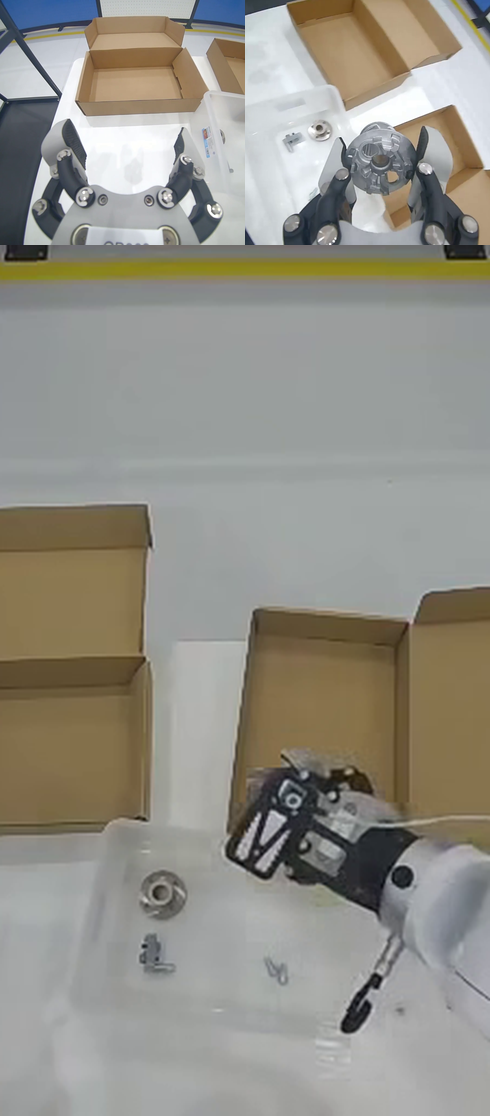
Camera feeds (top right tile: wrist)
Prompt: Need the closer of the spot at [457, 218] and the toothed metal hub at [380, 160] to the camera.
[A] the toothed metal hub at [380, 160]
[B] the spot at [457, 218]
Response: [B]

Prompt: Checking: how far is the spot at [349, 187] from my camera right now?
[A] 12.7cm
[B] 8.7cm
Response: [B]

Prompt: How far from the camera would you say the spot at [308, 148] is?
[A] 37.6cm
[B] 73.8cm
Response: [A]

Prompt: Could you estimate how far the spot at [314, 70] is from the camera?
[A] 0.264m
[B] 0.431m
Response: [B]

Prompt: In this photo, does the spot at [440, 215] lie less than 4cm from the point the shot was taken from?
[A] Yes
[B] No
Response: [B]

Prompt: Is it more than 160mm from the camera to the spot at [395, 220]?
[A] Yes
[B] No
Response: [A]

